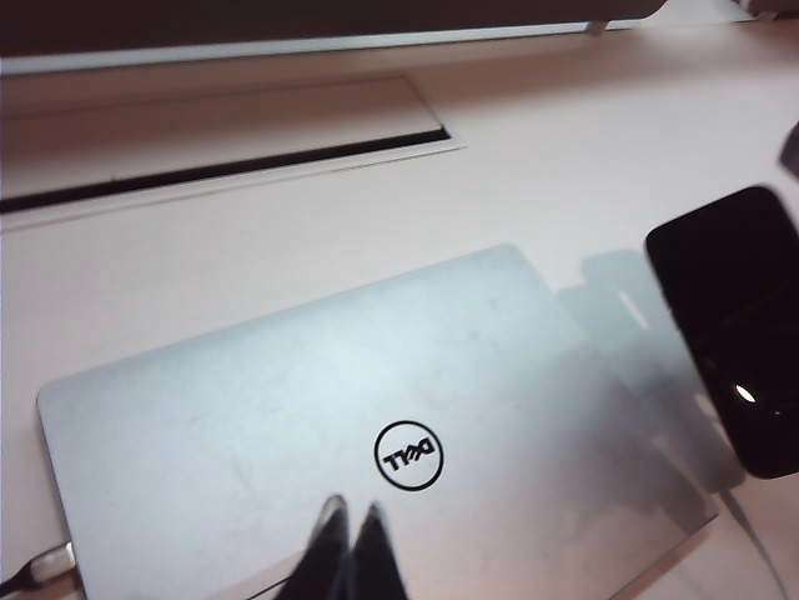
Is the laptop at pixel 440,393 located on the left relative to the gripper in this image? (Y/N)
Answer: N
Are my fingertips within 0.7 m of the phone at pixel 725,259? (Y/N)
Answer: Y
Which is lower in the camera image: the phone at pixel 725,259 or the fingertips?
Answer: the fingertips
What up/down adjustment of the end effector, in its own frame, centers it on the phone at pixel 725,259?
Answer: down: 6.3 cm
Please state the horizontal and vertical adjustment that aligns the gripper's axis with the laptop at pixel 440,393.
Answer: right: 2.5 cm, down: 13.6 cm
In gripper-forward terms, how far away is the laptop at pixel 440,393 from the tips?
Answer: 21.0 cm
